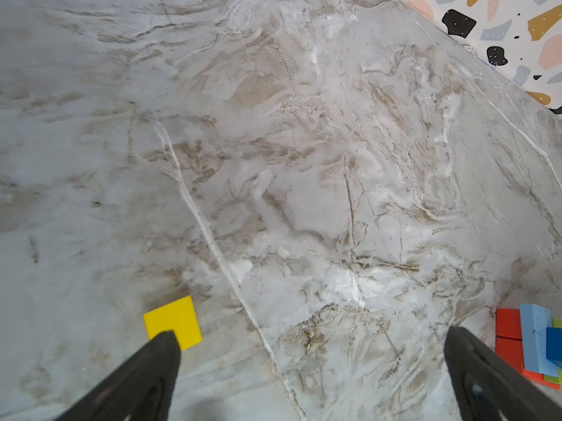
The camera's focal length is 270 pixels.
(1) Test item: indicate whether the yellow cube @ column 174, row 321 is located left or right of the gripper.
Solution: Left
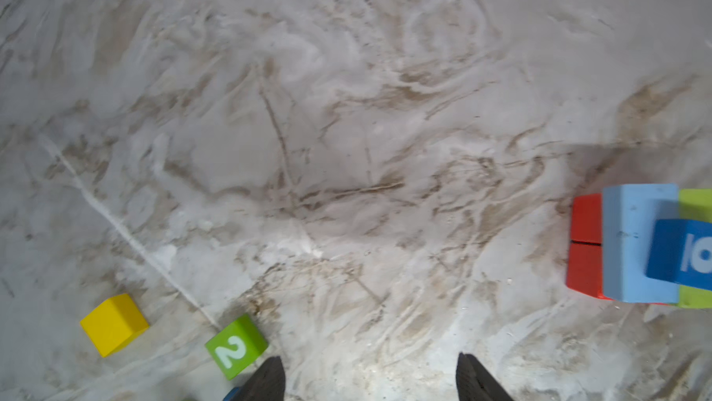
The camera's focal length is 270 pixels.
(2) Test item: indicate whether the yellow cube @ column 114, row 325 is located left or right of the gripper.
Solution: Left
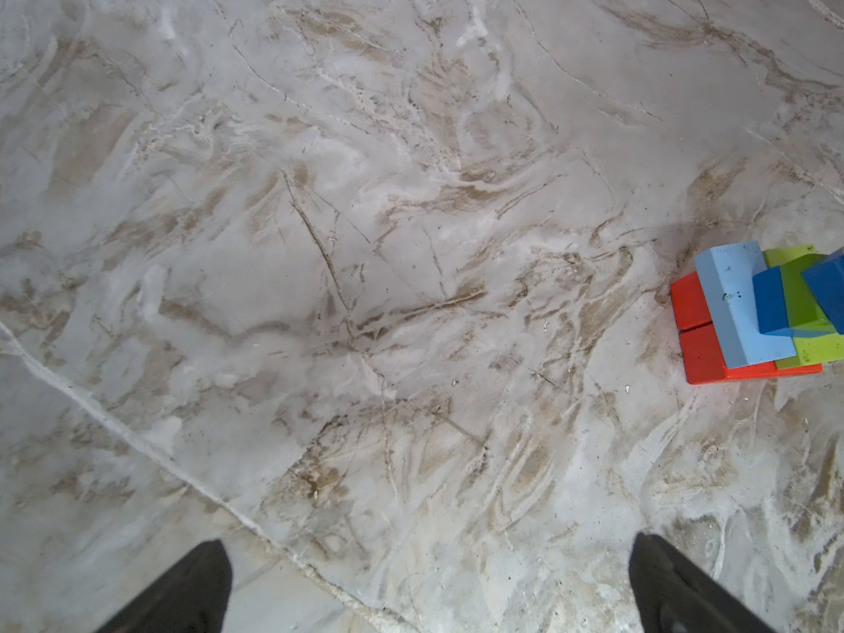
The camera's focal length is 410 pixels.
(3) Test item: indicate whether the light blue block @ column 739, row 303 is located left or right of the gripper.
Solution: Right
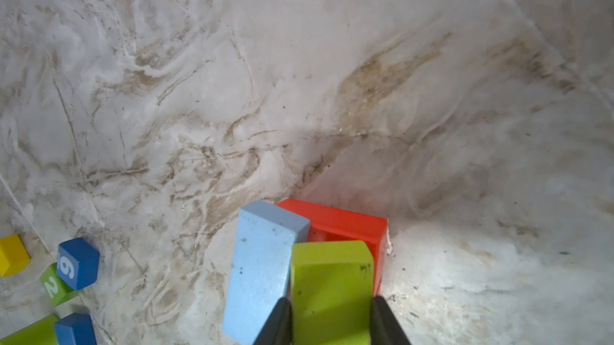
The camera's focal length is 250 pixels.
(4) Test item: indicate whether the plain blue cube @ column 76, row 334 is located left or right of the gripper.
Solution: Left
